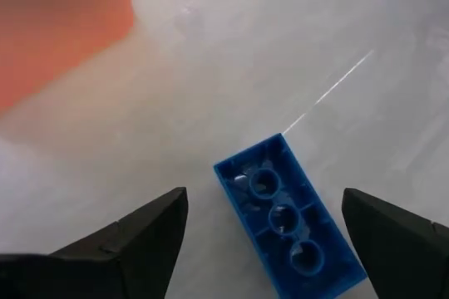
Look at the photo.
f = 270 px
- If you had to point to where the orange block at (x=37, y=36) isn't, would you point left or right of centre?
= right
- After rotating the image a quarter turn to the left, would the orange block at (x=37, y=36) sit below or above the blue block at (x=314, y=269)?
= below
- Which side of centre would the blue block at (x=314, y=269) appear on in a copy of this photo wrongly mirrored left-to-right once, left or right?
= left
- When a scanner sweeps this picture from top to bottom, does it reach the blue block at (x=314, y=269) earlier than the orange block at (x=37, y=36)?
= no
